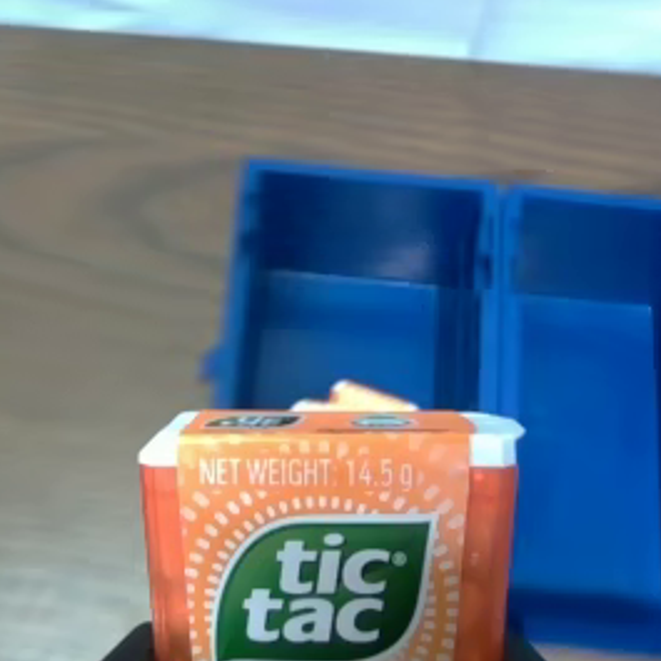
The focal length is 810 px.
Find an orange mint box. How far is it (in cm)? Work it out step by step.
Location: (325, 512)
Edge pixels: (153, 618), (502, 618)
Size in the image = 502 - 153 = 349 px
Physical size: about 3.4 cm
Distance = focal length * physical size / size in the image = 810 * 3.4 / 349 = 7.9 cm
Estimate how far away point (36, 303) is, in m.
0.372
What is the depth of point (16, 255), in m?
0.379
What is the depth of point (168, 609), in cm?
7.7
